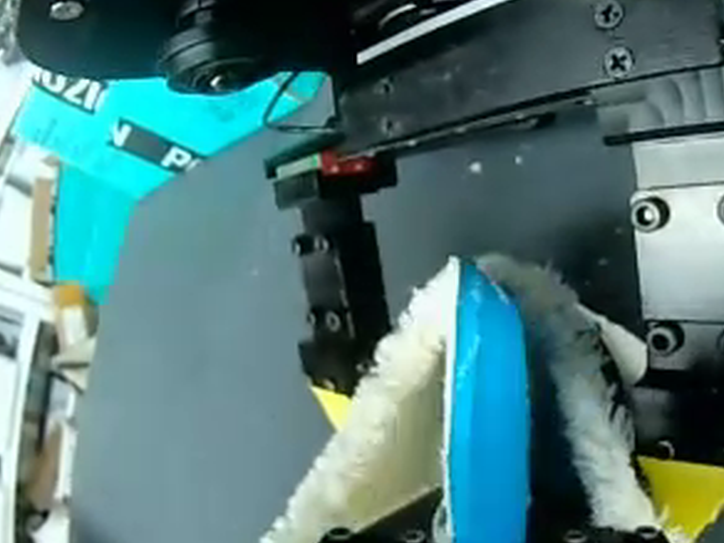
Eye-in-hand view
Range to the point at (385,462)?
roughly 11.3 centimetres
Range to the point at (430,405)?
roughly 11.4 centimetres
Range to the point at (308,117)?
roughly 27.9 centimetres
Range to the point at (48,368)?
roughly 146.3 centimetres
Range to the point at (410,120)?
roughly 10.9 centimetres
